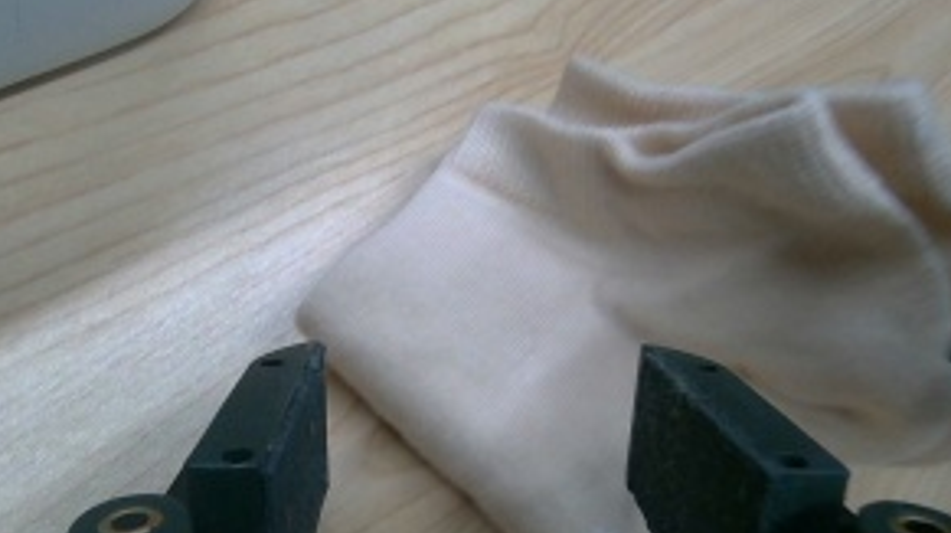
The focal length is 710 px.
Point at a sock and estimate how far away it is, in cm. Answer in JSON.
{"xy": [668, 276], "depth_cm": 12.1}
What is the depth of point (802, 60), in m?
0.214
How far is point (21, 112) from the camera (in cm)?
13.1
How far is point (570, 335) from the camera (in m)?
0.124
